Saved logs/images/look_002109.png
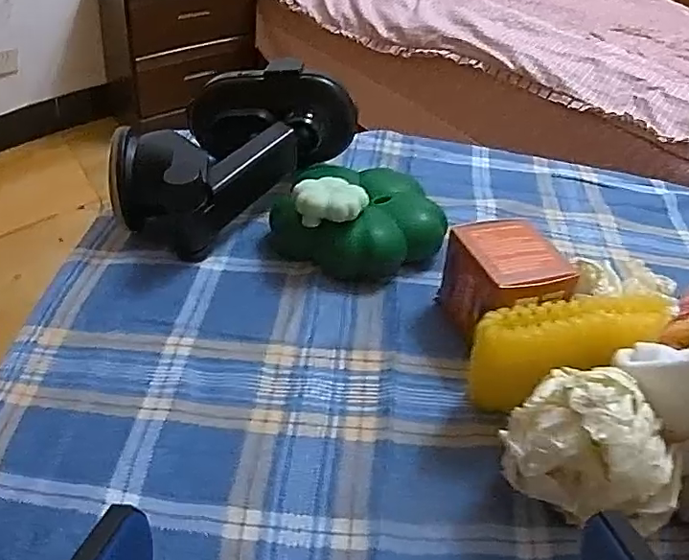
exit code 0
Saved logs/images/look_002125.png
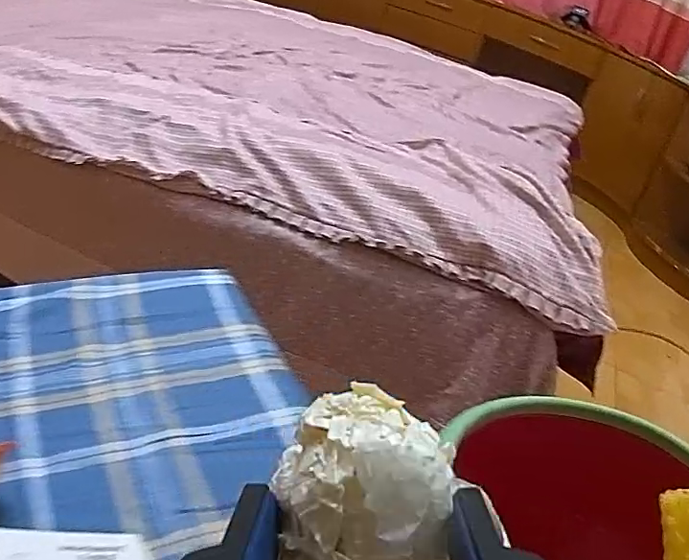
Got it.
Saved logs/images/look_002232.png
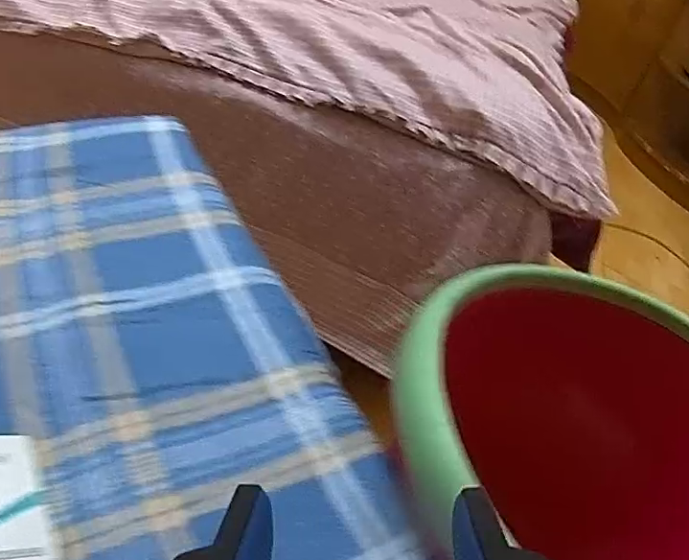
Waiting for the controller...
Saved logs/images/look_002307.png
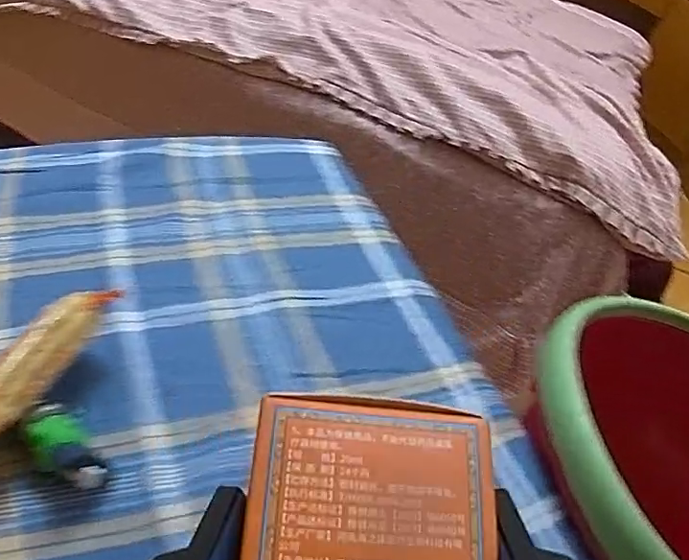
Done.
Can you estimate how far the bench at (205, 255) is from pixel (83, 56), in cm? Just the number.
77.3
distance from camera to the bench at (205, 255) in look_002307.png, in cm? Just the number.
31.8
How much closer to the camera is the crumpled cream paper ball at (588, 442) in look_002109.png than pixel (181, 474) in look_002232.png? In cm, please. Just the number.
3.4
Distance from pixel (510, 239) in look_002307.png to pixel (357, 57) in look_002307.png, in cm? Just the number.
33.3
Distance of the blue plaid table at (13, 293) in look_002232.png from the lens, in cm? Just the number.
23.9
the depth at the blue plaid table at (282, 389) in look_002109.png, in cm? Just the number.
24.5
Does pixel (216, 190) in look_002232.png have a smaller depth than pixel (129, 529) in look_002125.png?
No
